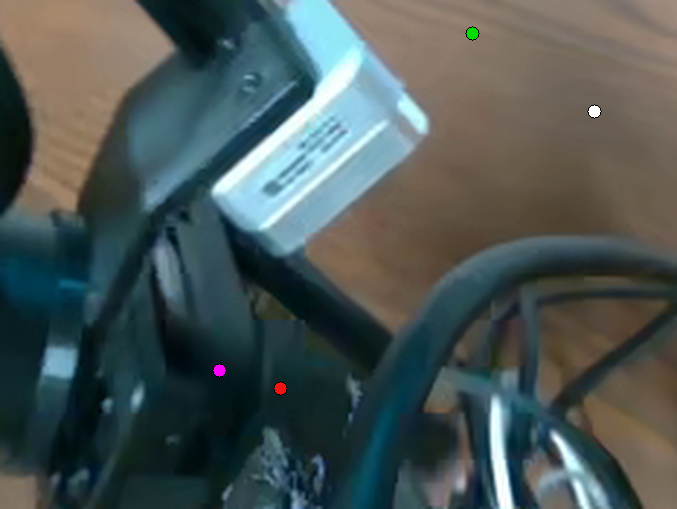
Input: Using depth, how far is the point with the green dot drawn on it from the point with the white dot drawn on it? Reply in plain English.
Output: Between the point with the green dot drawn on it and the point with the white dot drawn on it, the distance is 0.090 m.
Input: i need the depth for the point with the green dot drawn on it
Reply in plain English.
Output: Relative to the camera, the point with the green dot drawn on it sits at a depth of 0.538 m.
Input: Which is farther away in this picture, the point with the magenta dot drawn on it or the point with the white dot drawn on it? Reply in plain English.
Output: Of the point with the magenta dot drawn on it and the point with the white dot drawn on it, the more distant from the viewpoint is the point with the white dot drawn on it.
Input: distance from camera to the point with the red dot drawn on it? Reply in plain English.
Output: From the viewpoint of this photo, the point with the red dot drawn on it is 0.202 m away.
